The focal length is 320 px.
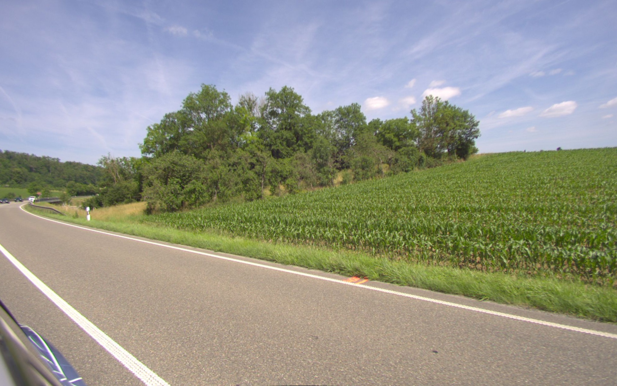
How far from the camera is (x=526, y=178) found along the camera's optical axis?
95.1 feet

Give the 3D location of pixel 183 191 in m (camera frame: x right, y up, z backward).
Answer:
(-13.16, 0.04, -35.27)

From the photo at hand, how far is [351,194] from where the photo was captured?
3181 centimetres

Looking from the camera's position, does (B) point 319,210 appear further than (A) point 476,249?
Yes

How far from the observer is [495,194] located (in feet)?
69.7

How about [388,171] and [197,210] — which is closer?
[197,210]

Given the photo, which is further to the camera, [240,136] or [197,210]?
[240,136]

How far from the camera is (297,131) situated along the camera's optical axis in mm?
61342

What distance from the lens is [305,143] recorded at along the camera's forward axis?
6275cm

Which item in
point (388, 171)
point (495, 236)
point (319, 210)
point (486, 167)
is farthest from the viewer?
point (388, 171)

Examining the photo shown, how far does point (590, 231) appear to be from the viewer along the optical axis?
1012cm

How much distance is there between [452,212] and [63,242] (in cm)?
1784

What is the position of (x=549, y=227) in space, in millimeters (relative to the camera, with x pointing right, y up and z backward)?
(8451, -1192, -11011)

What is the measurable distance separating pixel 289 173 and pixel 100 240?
31952 mm

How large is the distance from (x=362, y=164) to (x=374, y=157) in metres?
4.11

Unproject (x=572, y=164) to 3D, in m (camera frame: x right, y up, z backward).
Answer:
(31.40, 3.12, -37.49)

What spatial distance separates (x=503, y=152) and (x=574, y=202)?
211 ft

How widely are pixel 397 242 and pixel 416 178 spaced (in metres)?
35.0

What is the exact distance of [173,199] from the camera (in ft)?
113

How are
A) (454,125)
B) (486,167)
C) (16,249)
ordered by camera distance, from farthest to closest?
(454,125) → (486,167) → (16,249)

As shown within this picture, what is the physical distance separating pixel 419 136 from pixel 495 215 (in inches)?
1983

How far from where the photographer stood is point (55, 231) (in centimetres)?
1550

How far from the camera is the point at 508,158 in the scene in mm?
58645
